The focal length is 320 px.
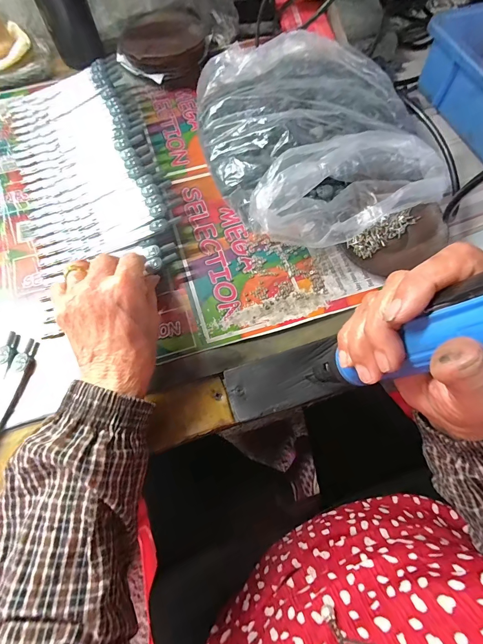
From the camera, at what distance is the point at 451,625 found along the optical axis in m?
0.192

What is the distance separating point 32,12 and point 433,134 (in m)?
0.575

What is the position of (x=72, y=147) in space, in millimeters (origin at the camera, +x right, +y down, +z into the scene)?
(-205, -210, 388)

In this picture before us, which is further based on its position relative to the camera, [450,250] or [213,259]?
[213,259]

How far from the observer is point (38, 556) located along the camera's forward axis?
19.7 centimetres

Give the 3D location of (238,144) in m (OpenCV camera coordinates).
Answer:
(-0.004, -0.204, 0.371)

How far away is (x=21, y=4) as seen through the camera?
0.451m

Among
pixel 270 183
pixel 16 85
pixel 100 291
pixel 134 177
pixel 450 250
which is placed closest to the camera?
pixel 450 250

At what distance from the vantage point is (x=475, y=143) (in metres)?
0.412

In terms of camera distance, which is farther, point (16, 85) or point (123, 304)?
point (16, 85)

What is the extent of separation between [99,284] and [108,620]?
0.693 ft

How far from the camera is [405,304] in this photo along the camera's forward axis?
0.488 feet

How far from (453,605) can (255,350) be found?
0.725 ft

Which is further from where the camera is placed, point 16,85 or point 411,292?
point 16,85

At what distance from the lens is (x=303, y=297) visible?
1.099 ft

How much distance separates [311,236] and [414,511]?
0.319 m

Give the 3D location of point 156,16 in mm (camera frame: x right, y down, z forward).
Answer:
(-131, -474, 499)

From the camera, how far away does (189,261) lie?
35.4 centimetres

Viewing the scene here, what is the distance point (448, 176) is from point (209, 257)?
0.286 meters

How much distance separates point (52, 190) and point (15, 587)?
1.222ft

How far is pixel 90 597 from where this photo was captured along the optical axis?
0.632ft

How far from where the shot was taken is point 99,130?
38.5 centimetres

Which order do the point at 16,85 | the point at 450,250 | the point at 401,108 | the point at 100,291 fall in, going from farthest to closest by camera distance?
the point at 16,85 → the point at 401,108 → the point at 100,291 → the point at 450,250
